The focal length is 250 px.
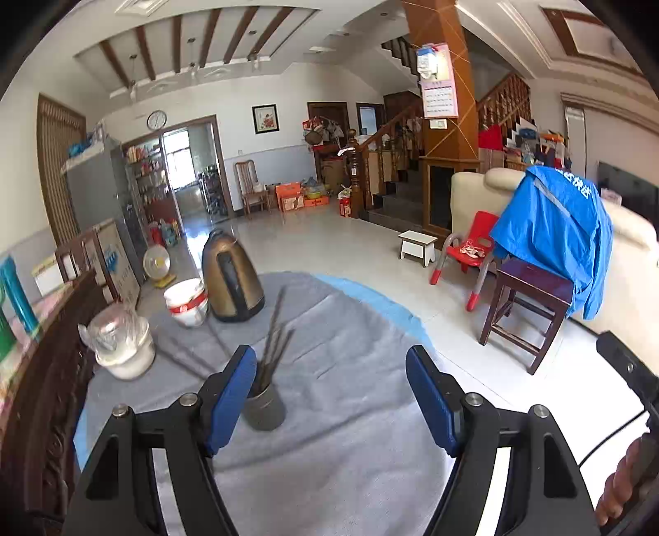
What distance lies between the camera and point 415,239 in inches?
78.85

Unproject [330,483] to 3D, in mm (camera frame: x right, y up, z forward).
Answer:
(2, -284, 277)

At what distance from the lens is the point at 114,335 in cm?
40.4

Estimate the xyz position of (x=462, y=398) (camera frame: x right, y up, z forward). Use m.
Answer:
(0.047, -0.040, 0.073)

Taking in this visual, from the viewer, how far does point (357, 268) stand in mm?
2152

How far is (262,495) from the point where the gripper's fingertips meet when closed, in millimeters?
315

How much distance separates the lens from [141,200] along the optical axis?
10.175ft

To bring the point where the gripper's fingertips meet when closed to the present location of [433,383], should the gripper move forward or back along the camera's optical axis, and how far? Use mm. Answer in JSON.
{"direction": "back", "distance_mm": 47}

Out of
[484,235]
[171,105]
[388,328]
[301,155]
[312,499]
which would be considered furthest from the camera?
[301,155]

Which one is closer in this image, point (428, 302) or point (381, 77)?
point (428, 302)

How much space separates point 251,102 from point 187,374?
15.992 ft

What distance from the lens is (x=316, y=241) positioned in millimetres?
2786

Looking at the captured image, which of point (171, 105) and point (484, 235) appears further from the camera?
point (171, 105)

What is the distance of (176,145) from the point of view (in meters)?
3.42

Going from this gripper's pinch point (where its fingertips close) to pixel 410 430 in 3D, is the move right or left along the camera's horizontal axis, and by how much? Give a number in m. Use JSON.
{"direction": "right", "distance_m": 0.129}

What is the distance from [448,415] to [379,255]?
230.6cm

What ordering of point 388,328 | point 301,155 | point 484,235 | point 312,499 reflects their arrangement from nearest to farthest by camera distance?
point 312,499 < point 388,328 < point 484,235 < point 301,155

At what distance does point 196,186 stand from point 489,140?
15.803 feet

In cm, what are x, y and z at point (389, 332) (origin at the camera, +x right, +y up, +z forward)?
(13.1, -10.6, 52.8)

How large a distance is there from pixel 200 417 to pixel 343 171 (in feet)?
16.35

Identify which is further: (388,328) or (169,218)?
(169,218)

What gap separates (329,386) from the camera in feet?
1.43

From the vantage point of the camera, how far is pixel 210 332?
1.986ft

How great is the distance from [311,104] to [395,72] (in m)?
1.94

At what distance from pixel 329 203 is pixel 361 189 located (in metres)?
1.20

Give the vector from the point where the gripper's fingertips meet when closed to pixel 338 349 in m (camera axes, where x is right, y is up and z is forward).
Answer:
(0.021, -0.103, 0.388)

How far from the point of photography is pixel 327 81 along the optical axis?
4104 millimetres
